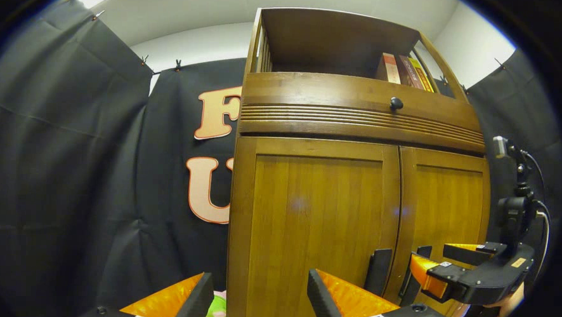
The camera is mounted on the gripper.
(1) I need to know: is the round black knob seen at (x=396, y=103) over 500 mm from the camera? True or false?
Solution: False
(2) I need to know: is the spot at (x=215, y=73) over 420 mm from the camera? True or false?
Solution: True
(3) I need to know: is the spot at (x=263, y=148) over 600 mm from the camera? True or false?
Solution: False
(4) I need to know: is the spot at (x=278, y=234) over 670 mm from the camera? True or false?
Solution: False
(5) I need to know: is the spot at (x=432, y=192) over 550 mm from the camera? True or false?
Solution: False
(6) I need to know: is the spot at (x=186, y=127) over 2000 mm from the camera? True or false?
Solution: False
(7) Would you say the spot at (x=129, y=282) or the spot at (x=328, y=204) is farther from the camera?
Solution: spot at (x=129, y=282)
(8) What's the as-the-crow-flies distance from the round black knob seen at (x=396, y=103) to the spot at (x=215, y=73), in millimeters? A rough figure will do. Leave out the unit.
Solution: 1003
